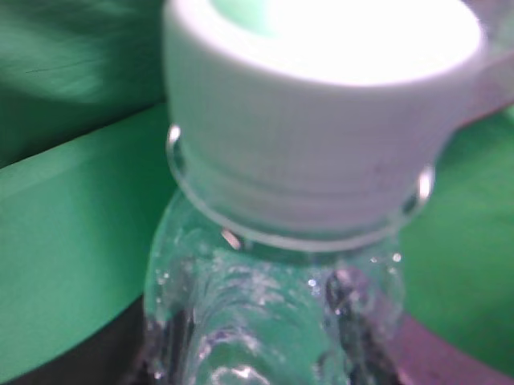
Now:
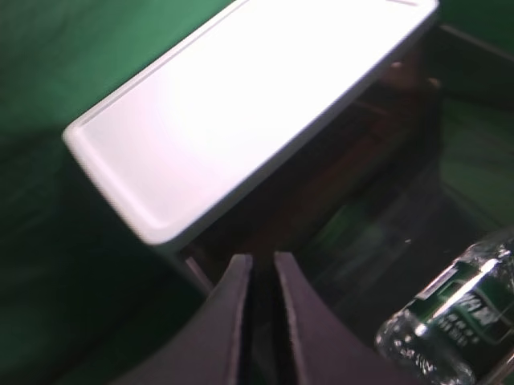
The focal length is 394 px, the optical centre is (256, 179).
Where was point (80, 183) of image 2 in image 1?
out of view
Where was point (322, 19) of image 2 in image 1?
out of view
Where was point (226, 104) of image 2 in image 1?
out of view
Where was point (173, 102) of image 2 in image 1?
out of view
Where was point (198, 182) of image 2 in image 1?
out of view
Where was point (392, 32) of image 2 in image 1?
out of view
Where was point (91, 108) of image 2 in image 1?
out of view
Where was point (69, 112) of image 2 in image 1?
out of view
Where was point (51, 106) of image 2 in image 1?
out of view
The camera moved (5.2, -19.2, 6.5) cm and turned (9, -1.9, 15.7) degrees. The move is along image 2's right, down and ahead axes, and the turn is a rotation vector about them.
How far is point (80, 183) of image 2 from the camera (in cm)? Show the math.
Match in image 1: out of view, so can't triangulate
Depth ≈ 45.4 cm
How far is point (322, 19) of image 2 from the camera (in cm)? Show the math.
Match in image 1: out of view, so can't triangulate
Depth ≈ 40.1 cm
